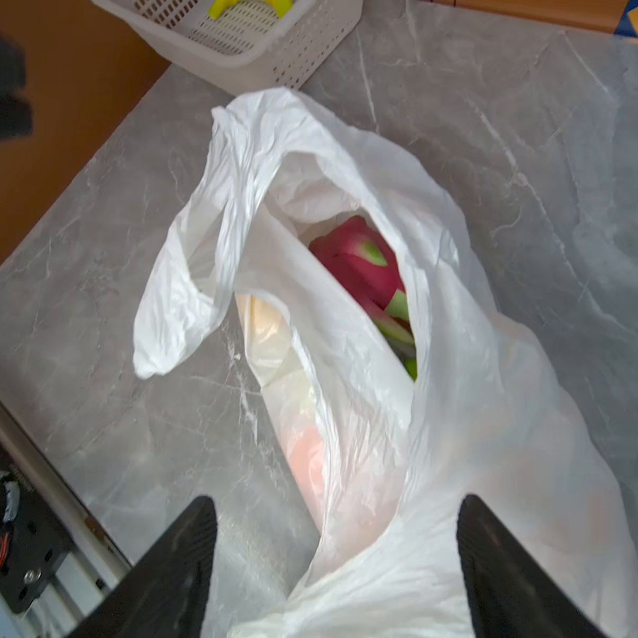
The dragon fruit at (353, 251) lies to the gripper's right.
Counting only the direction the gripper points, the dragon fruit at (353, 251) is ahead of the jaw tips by 8.5in.
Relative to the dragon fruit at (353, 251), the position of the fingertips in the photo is lower.
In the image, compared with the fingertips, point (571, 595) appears lower.
